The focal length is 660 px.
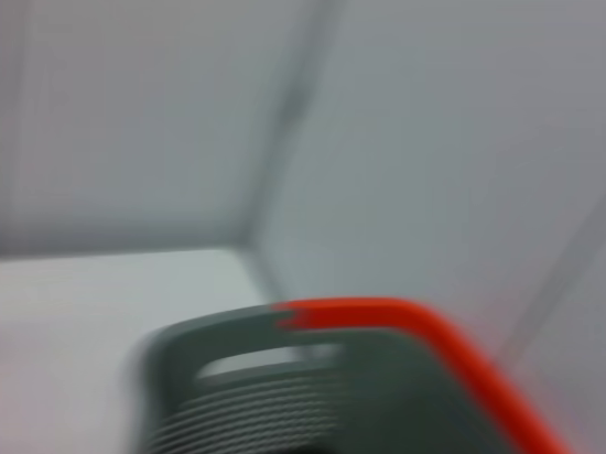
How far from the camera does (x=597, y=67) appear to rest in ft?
1.38

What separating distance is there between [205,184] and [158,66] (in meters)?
0.17

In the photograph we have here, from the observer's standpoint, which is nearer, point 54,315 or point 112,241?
point 54,315

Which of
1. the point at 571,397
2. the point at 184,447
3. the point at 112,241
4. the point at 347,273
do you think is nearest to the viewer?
the point at 571,397

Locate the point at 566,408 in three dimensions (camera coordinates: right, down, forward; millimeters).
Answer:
(171, 118, 438)

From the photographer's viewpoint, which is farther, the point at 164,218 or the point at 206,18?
the point at 164,218

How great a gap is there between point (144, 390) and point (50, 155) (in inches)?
14.15

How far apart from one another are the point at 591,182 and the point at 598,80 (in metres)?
0.06

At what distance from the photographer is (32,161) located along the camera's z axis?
2.319 feet

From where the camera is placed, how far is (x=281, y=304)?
50.0 cm

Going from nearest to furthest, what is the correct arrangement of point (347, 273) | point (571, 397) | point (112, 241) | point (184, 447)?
point (571, 397) → point (184, 447) → point (347, 273) → point (112, 241)

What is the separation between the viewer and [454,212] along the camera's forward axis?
52.2 centimetres

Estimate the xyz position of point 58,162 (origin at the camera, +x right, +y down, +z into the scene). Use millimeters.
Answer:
(-262, -69, 719)

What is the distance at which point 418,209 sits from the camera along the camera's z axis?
55.7cm

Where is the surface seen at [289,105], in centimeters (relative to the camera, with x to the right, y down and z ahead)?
(-1.5, -13.3, 73.5)

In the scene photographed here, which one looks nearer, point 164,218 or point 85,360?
point 85,360

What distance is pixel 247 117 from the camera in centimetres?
77.3

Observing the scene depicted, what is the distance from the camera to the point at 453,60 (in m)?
0.52

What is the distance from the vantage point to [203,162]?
0.79 m

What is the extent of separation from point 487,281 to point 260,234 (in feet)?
1.17

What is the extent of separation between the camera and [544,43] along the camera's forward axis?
452mm

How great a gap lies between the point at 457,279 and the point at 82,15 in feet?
1.39

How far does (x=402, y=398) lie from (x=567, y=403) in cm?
13.4
